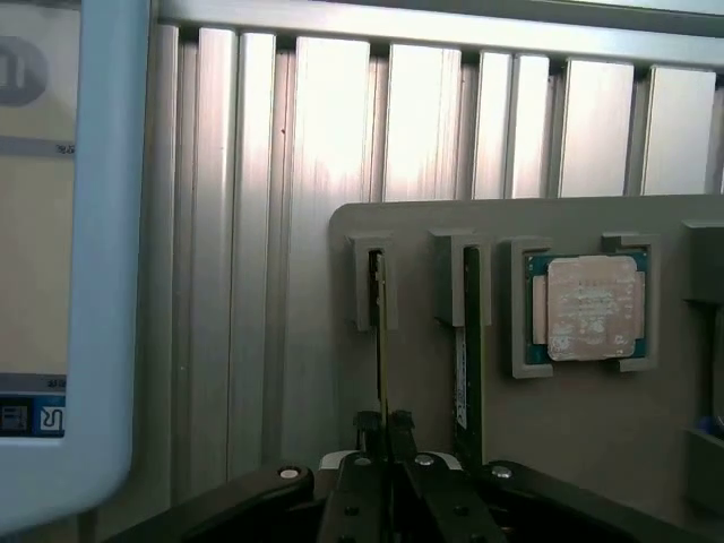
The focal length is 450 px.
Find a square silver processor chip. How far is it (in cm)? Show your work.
Pixel: (594, 317)
Endpoints: (594, 256), (594, 359)
Size in the image = 359 − 256 = 103 px
Actual size ≈ 4.3 cm
Depth = focal length × actual size / size in the image = 450 × 4.3 / 103 = 18.8 cm
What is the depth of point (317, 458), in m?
0.197
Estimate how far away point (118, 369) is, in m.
0.155
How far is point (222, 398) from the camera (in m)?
0.194
